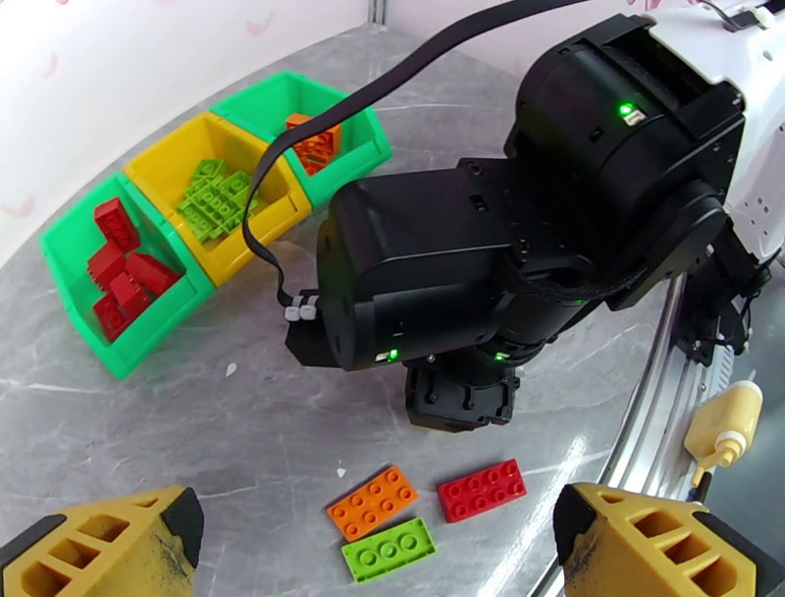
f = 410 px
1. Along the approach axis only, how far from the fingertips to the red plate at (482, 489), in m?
~0.129 m
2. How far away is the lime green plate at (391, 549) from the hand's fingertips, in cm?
~21.7 cm
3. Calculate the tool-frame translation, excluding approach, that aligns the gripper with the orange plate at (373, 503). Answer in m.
0.007 m left; 0.171 m down
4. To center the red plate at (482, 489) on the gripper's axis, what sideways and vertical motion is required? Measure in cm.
7.4 cm right; 16.2 cm down
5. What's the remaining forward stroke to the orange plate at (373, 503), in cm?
~12.7 cm
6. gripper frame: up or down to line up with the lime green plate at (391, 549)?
down
